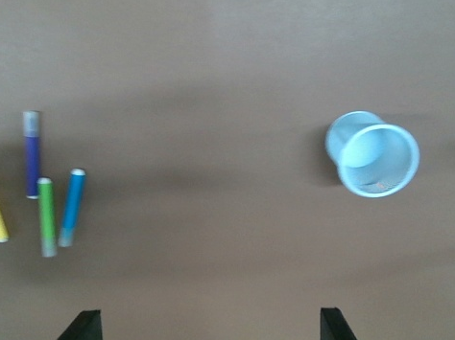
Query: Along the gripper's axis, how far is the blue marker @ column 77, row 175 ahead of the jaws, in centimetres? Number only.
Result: 38.2
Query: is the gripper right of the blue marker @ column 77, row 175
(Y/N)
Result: Y
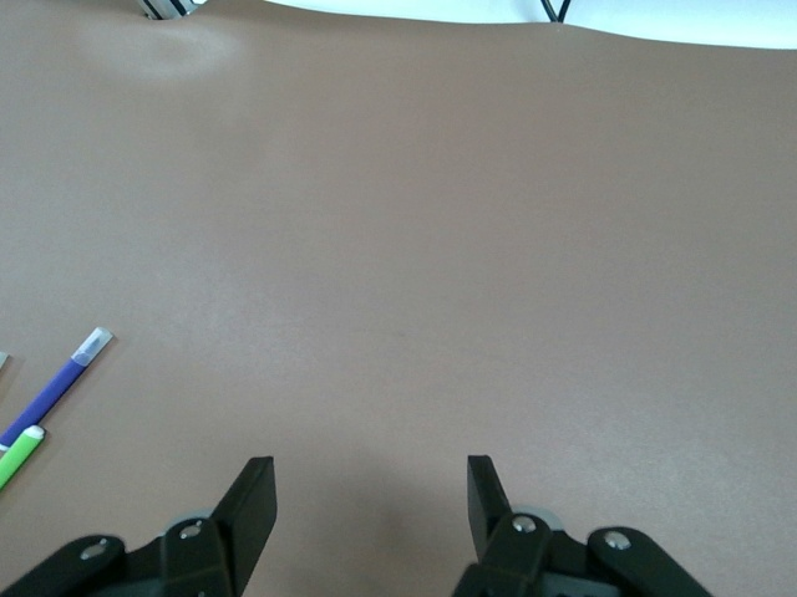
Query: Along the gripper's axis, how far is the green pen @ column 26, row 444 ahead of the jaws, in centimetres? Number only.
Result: 24.1
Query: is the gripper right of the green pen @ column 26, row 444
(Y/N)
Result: Y
